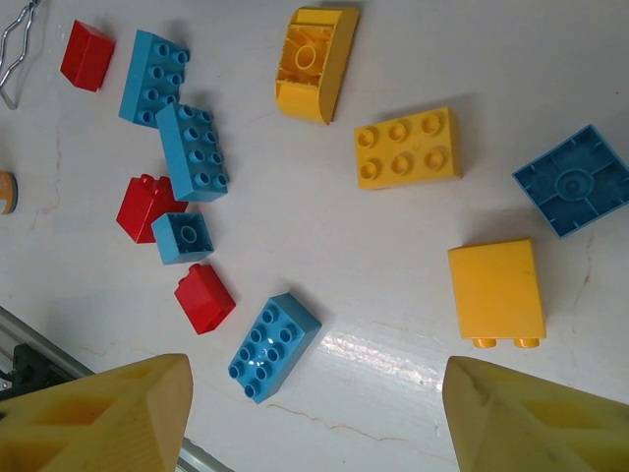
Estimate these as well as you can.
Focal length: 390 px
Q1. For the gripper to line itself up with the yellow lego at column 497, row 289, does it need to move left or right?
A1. right

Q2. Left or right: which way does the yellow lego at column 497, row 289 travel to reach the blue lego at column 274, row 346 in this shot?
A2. left

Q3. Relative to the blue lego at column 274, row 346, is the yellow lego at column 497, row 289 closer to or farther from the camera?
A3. closer

